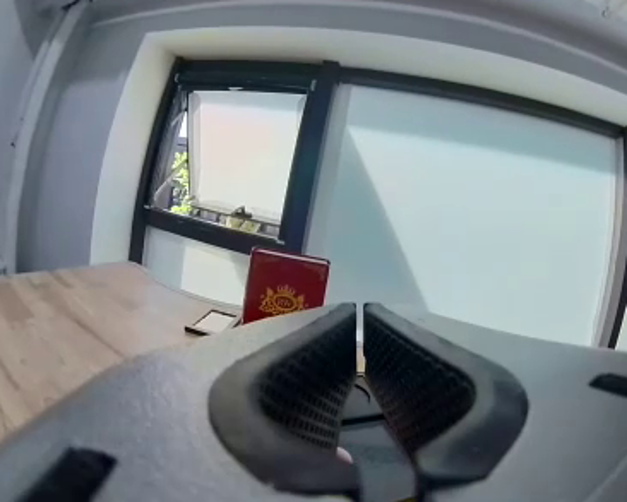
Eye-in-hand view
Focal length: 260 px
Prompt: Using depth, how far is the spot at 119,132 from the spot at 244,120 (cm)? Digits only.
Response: 65.0

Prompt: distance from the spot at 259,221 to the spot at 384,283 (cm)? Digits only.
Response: 72.4

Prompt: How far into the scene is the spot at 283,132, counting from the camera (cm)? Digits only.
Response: 125.4

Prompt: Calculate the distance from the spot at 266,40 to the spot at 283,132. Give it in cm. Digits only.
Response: 47.5

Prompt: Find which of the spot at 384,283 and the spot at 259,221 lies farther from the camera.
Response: spot at 259,221

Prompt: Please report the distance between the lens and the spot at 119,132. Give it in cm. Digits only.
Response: 105.0

